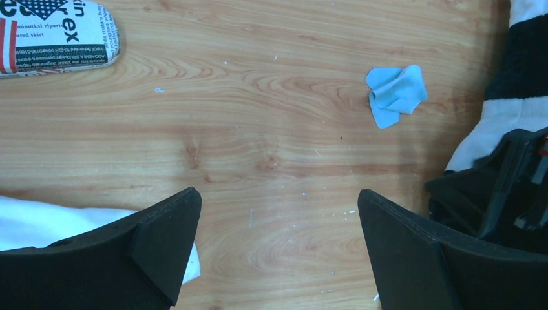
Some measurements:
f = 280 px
Question: Is the light-blue cloth at x=396, y=84 on the left or right of the gripper as seen in the photo?
Answer: Going by the photo, right.

Question: If the hand keeps moving straight where it points, how far until the fingertips are level with the white cloth at x=37, y=223 in centimeters?
Answer: Close to 2 cm.

Question: would 19 cm of forward travel leave the gripper short of the light-blue cloth at x=396, y=84
Answer: yes

Question: My fingers vs the white cloth at x=37, y=223: how far apart, left to right in centimeters?
Answer: 20 cm left, more or less.

